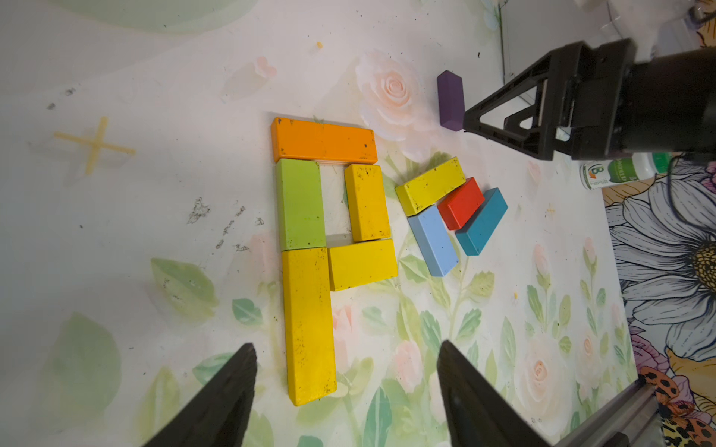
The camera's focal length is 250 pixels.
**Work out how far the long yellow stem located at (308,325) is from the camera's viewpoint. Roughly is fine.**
Roughly 17 centimeters

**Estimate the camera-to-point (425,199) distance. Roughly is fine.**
Roughly 24 centimeters

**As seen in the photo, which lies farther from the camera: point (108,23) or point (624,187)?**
Point (624,187)

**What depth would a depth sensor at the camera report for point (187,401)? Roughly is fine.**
Roughly 14 centimeters

